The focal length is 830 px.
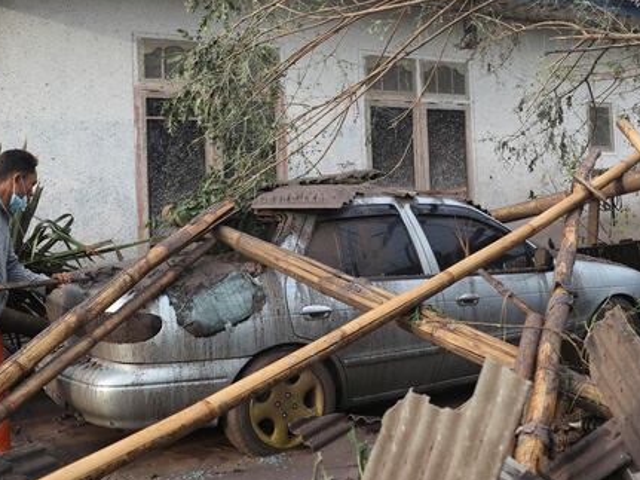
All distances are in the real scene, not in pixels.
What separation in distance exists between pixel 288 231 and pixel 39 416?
2.63 meters

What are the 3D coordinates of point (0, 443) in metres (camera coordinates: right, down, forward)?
(-1.76, 1.12, 4.74)

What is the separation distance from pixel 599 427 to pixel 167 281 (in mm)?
2595

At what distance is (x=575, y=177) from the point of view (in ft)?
14.9

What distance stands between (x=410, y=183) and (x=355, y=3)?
15.2 feet

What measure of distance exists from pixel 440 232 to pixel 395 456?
3439mm

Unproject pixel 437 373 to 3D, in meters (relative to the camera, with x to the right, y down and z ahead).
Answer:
(0.85, 0.96, 5.99)

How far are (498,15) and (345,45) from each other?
169 centimetres

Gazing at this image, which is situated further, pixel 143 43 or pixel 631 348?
pixel 143 43

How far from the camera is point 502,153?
10224 millimetres

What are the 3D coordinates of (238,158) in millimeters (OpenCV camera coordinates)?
(-589, -596, 6008)

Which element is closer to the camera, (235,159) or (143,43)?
(235,159)

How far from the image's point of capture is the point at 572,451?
11.3 ft

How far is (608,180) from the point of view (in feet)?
14.5

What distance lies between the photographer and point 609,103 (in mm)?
10657

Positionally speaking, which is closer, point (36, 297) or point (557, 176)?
point (36, 297)

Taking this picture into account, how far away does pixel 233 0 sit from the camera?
20.8ft

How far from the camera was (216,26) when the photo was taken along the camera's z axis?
8.09 m

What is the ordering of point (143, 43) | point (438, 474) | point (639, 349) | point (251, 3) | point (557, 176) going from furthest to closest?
1. point (557, 176)
2. point (143, 43)
3. point (251, 3)
4. point (639, 349)
5. point (438, 474)

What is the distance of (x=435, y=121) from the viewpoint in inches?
389

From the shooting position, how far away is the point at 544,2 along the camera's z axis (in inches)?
262

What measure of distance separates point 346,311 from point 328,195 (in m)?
0.79

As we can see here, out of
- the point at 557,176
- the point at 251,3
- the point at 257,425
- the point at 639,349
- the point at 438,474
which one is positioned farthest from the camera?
the point at 557,176
